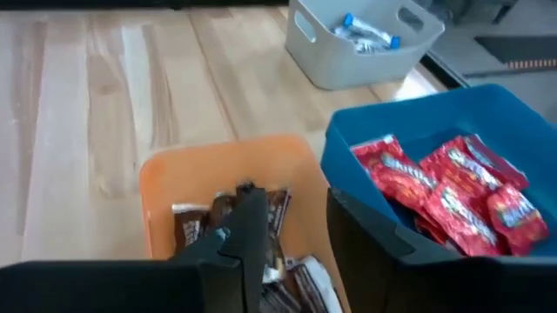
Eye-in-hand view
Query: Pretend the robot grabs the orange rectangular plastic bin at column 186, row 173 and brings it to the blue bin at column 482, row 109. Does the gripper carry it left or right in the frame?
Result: Right.
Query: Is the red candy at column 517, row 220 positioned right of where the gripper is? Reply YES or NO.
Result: YES.
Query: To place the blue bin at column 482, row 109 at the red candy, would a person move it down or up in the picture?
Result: Down.
